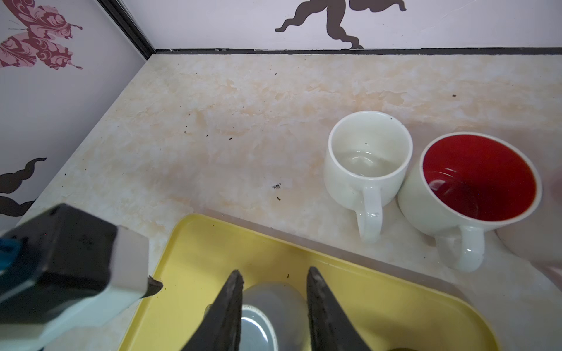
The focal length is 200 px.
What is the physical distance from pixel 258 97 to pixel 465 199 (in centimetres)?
35.2

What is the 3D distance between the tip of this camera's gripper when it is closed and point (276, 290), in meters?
0.113

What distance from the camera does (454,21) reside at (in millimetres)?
334

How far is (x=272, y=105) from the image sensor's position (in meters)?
0.382

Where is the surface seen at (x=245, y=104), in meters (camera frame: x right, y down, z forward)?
(-0.059, -0.123, 0.402)

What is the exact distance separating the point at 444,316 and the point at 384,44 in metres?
0.423

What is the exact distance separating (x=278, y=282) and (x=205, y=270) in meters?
0.106

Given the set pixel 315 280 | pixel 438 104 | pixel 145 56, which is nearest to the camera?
pixel 315 280

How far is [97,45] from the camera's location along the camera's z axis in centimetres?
53.0

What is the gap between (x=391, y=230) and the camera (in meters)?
0.241

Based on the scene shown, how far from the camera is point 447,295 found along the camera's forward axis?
19.4 cm

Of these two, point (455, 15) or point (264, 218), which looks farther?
point (455, 15)

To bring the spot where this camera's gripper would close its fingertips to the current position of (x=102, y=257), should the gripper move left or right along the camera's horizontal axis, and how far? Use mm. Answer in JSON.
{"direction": "left", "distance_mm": 71}

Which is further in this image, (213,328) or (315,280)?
(315,280)

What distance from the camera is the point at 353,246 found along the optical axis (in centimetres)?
24.4

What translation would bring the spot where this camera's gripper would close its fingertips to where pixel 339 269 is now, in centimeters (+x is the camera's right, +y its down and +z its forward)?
(7.8, 6.1, 13.9)

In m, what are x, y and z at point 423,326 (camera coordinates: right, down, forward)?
(0.149, 0.147, 0.195)

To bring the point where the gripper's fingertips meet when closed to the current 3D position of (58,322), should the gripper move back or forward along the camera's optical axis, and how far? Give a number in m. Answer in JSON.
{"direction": "back", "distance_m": 0.017}

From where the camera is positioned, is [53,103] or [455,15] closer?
[455,15]

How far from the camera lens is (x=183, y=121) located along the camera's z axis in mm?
427

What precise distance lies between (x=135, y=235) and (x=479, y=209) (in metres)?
0.328

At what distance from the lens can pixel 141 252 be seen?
0.332ft

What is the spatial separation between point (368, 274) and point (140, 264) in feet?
0.739

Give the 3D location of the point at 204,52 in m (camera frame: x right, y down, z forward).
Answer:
(-0.195, -0.305, 0.552)

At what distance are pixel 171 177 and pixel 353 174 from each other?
0.321m

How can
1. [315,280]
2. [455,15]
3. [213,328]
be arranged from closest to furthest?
[213,328]
[315,280]
[455,15]

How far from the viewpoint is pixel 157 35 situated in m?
0.583
